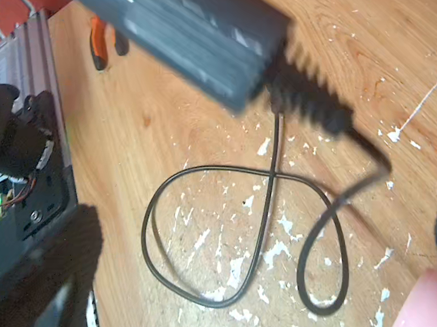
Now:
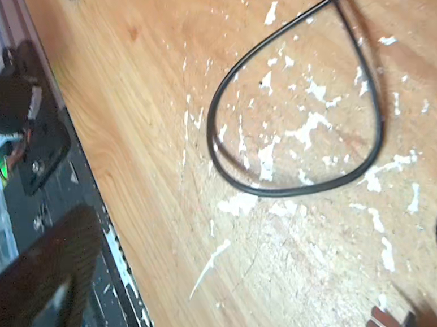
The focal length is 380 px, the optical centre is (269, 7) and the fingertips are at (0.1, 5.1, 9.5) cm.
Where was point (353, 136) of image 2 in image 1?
[305, 270]
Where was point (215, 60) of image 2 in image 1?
[211, 170]
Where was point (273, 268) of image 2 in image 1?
out of view
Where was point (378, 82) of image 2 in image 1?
[332, 232]
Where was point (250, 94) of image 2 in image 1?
[234, 209]
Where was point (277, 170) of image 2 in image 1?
[242, 280]
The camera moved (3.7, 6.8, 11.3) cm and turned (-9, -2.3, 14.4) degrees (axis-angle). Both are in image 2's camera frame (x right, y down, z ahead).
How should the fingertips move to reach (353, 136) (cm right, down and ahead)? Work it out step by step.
In image 1: (305, 270)
Lens distortion: small, but non-square pixels can throw off triangulation
Depth: about 25.8 cm
Right of the camera: about 5.7 cm
Down from the camera: about 8.2 cm
From the fingertips = (right, down, depth) - fingertips = (5.7, 8.2, 25.8) - (0.1, 5.1, 9.5) = (5.6, 3.1, 16.3) cm
Would the fingertips close on that exact spot? no
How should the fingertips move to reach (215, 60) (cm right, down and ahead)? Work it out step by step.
In image 1: (211, 170)
Lens distortion: small, but non-square pixels can throw off triangulation
Depth: about 34.4 cm
Right of the camera: about -4.9 cm
Down from the camera: about 4.5 cm
From the fingertips = (right, down, depth) - fingertips = (-4.9, 4.5, 34.4) - (0.1, 5.1, 9.5) = (-5.0, -0.6, 24.9) cm
Would the fingertips close on that exact spot? no
